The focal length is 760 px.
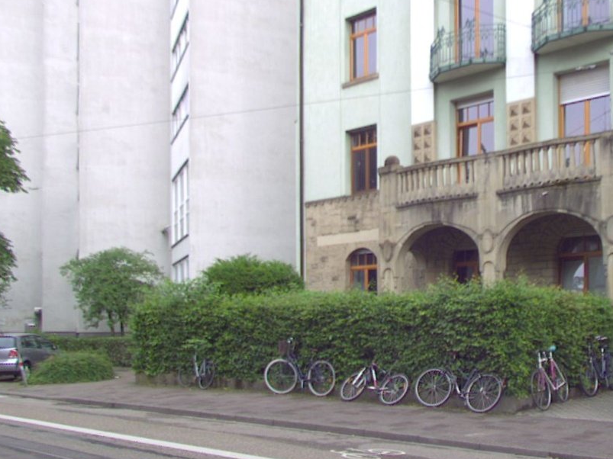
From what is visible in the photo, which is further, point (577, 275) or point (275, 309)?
point (577, 275)

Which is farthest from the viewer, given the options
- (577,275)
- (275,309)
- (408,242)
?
(408,242)

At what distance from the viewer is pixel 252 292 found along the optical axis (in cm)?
1955

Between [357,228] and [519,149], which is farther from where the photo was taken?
[357,228]

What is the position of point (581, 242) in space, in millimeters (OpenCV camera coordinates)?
(7321, 329, 19709)

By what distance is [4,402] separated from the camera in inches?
688

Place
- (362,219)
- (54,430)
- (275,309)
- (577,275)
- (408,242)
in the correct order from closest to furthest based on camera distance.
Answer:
(54,430) < (275,309) < (577,275) < (408,242) < (362,219)

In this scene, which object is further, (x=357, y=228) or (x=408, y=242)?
(x=357, y=228)

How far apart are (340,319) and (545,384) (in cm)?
426

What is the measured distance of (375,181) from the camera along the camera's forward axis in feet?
73.8

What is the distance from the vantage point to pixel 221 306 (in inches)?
705

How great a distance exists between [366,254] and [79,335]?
17.3 metres

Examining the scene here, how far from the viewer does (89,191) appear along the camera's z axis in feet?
118

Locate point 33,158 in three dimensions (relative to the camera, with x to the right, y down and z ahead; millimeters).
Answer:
(-16105, -3937, 47970)

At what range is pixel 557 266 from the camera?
1771 cm

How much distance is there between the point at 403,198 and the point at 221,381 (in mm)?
6319

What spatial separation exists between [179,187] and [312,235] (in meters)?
10.7

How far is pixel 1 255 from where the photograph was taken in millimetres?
32031

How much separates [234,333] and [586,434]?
948 cm

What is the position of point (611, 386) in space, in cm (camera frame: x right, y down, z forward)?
(586, 290, 1392)

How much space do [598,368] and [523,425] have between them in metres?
4.07

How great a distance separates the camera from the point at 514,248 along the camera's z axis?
1835 cm

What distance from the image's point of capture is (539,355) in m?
12.5
